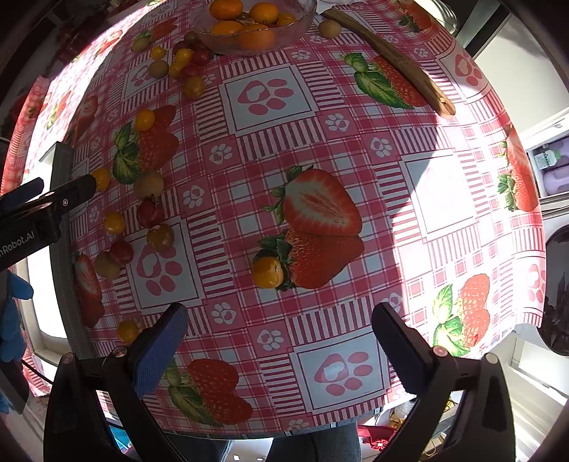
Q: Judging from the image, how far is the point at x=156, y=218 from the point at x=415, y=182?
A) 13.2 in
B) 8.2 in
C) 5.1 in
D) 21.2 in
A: B) 8.2 in
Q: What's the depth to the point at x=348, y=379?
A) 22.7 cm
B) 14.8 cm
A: B) 14.8 cm
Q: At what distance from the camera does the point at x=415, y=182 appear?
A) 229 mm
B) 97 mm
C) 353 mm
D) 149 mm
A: D) 149 mm
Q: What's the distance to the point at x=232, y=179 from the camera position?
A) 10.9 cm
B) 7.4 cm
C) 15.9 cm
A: C) 15.9 cm
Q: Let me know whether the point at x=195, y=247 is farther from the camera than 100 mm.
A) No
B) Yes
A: B) Yes
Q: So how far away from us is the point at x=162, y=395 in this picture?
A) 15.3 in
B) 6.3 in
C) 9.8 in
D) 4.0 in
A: B) 6.3 in
